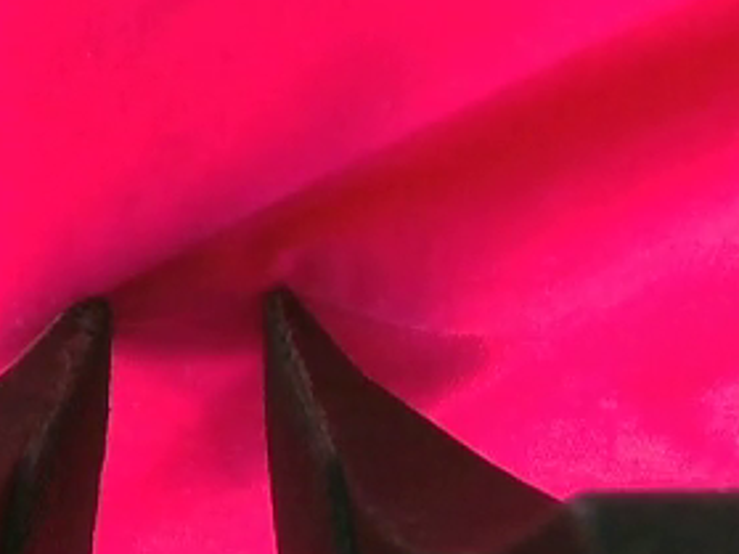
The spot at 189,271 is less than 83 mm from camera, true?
No
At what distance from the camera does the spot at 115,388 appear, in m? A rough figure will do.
0.15 m
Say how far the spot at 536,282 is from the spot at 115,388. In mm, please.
61 mm
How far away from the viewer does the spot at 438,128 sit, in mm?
132 mm
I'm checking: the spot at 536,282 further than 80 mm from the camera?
Yes
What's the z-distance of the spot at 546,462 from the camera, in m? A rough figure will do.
0.16 m
